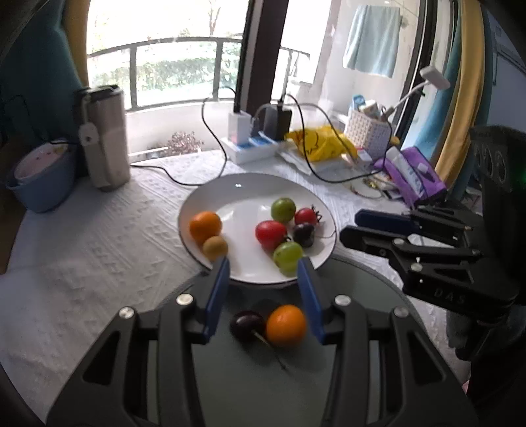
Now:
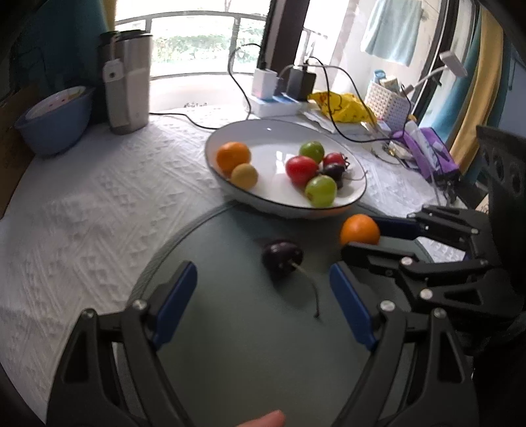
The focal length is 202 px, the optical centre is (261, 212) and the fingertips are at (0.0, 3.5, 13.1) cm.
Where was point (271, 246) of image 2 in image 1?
[237, 319]
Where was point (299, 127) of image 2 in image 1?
[272, 178]
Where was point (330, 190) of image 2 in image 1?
[296, 257]
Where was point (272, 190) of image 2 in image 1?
[242, 258]
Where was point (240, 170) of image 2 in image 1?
[209, 245]
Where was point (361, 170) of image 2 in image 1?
[332, 224]
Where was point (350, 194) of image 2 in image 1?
[320, 252]
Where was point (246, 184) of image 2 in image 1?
[216, 255]
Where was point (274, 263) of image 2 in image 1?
[240, 332]
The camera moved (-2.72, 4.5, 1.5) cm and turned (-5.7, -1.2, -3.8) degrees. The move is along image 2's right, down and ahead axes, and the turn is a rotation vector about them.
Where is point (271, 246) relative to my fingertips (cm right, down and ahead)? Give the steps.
Same point in image 1: (237, 319)
Lens distortion: too large to triangulate
Depth by eye: about 13.1 cm
Right of the camera = (x - centre x) * depth / focal length = (271 - 261) * 13.1 / 202 = 0.6 cm
Down from the camera = (y - centre y) * depth / focal length = (246 - 212) * 13.1 / 202 = 2.2 cm
From the fingertips = (right, down, depth) - fingertips = (0.6, 2.2, 13.1) - (0.0, 3.5, 13.1) = (0.6, -1.3, 0.0) cm
Between the fingers? maybe
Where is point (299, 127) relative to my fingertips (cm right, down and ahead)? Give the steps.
Same point in image 1: (272, 178)
Lens distortion: too large to triangulate
Depth by eye: about 26.3 cm
Right of the camera: about 5.4 cm
Down from the camera: about -12.0 cm
From the fingertips = (right, down, depth) - fingertips = (5.4, -12.0, 26.3) - (0.0, 3.5, 13.1) = (5.4, -15.5, 13.2) cm
Between the fingers? no
